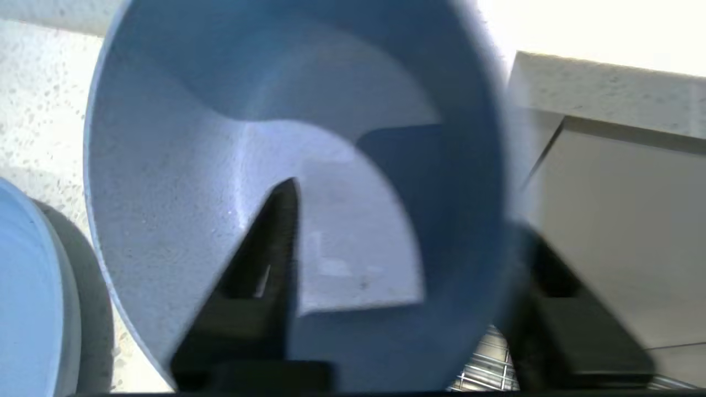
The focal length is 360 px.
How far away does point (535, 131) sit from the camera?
242mm

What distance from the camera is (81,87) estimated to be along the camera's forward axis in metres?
0.209

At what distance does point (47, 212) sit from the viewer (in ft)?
0.575

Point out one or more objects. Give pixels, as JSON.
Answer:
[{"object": "pale blue bowl", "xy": [231, 144]}]

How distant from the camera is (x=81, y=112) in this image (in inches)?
8.01
